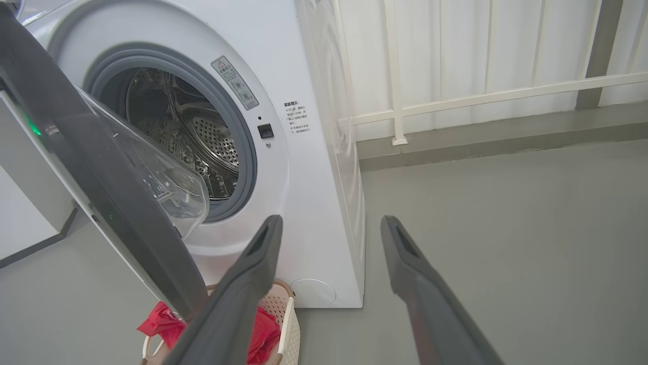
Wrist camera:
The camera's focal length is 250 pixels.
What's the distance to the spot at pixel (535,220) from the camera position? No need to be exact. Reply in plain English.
The estimated depth of the spot at pixel (535,220) from the camera is 66 cm.
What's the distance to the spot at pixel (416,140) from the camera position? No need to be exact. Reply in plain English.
The estimated depth of the spot at pixel (416,140) from the camera is 113 cm.
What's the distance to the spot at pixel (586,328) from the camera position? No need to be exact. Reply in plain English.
The estimated depth of the spot at pixel (586,328) from the camera is 40 cm.
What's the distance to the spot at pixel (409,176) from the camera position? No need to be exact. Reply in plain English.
The estimated depth of the spot at pixel (409,176) from the camera is 102 cm.
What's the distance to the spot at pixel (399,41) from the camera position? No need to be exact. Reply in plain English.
The estimated depth of the spot at pixel (399,41) from the camera is 96 cm.
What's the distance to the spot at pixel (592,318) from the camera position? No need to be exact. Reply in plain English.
The estimated depth of the spot at pixel (592,318) from the camera is 41 cm.
